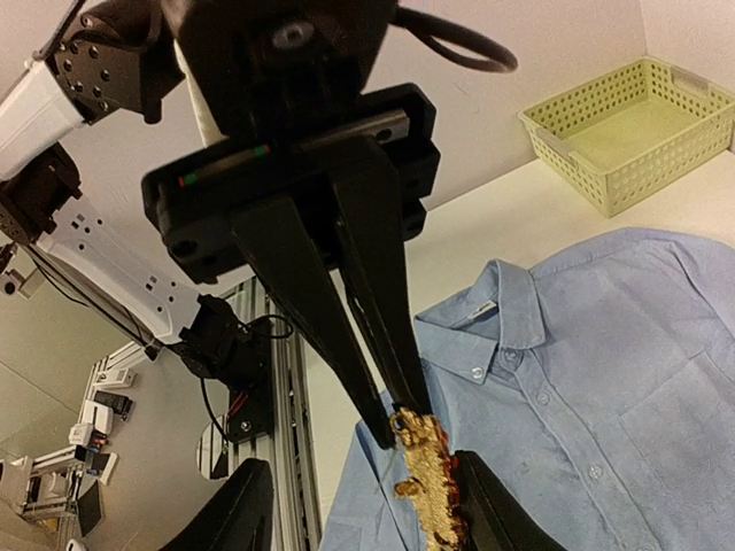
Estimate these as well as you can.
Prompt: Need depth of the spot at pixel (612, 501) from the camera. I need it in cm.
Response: Somewhere near 24.8 cm.

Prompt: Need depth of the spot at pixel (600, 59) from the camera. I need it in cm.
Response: Somewhere near 47.9 cm.

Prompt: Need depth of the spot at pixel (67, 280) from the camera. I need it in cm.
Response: Somewhere near 54.8 cm.

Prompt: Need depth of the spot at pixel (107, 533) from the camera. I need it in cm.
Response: Somewhere near 45.3 cm.

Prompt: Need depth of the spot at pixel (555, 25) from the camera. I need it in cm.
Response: Somewhere near 44.1 cm.

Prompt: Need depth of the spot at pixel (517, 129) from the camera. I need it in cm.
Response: Somewhere near 54.6 cm.

